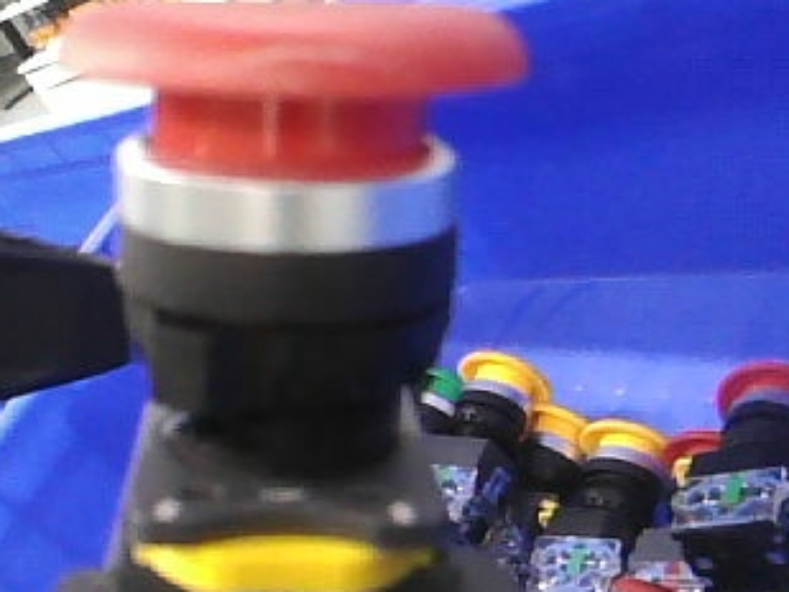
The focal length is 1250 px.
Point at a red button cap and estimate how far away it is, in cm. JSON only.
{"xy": [294, 90], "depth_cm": 8.7}
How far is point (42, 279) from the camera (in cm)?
26.1
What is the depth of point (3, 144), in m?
0.88
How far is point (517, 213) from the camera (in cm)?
59.2
